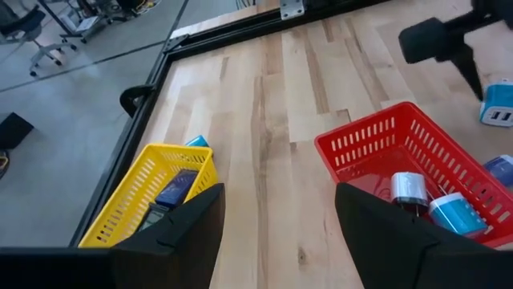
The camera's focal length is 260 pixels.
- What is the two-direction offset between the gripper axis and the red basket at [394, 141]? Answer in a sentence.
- The gripper should go 0.145 m to the right and 0.040 m down.
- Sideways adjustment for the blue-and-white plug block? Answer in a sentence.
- The off-center distance of the blue-and-white plug block from the gripper centerline is 0.244 m to the right.
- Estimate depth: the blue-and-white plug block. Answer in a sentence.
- The range from the camera to the blue-and-white plug block is 0.277 m.
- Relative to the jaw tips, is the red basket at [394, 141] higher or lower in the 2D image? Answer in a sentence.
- The red basket at [394, 141] is higher in the 2D image.
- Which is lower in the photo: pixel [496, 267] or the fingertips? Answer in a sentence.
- Pixel [496, 267] is lower in the photo.
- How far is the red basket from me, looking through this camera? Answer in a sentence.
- The z-distance from the camera to the red basket is 0.296 m.
